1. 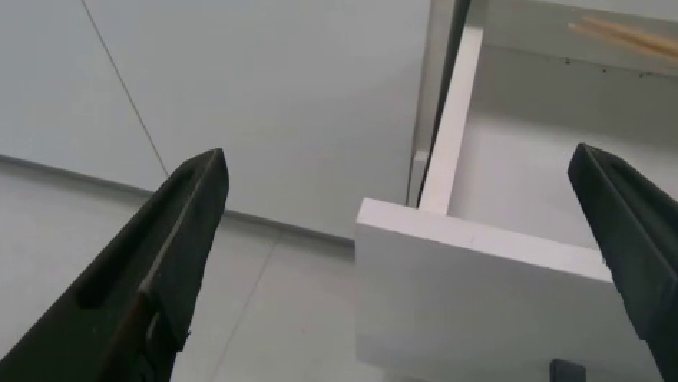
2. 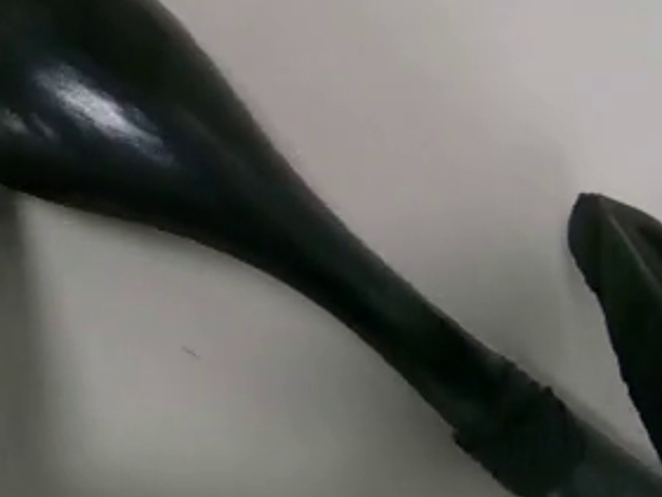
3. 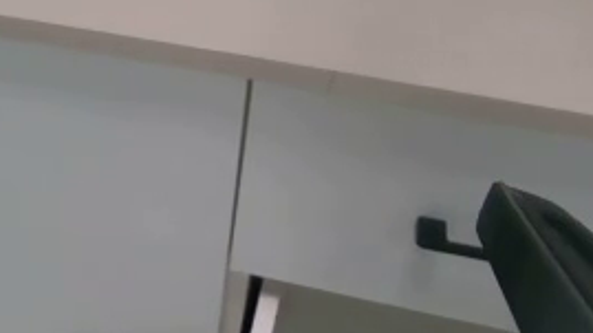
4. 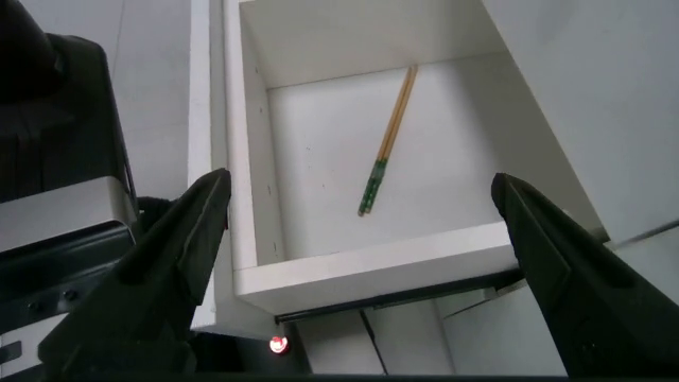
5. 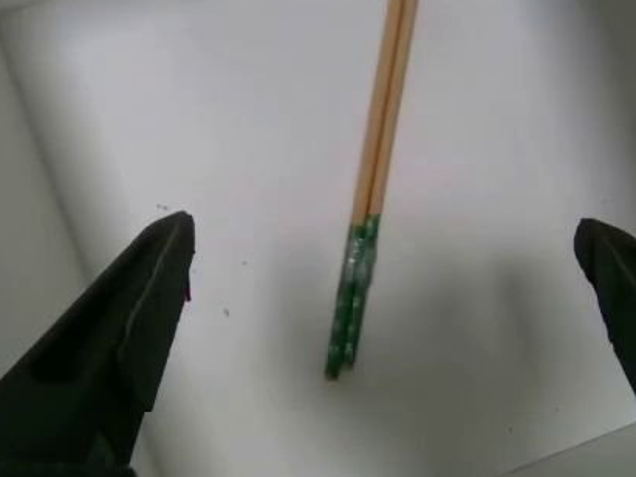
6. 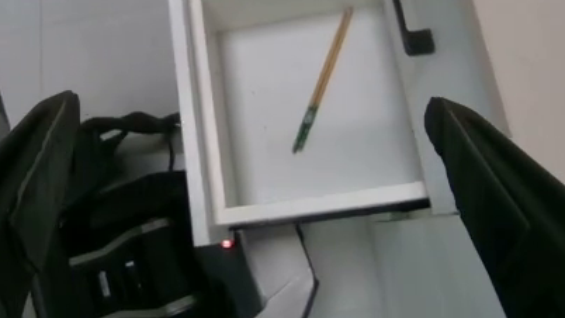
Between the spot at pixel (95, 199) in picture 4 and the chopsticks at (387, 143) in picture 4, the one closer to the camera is the spot at pixel (95, 199) in picture 4.
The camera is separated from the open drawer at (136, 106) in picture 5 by 245 mm.
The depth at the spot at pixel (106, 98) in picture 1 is 591 mm.
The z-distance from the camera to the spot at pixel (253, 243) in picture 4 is 259 mm.
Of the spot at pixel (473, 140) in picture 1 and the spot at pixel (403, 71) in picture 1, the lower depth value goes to the spot at pixel (403, 71) in picture 1.
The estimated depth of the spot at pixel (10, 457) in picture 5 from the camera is 64 mm.
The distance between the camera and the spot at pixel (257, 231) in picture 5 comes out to 242 mm.
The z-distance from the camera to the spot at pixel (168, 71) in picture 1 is 522 mm.
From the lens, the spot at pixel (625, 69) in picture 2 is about 139 mm away.
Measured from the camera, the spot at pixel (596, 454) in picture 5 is 224 mm away.
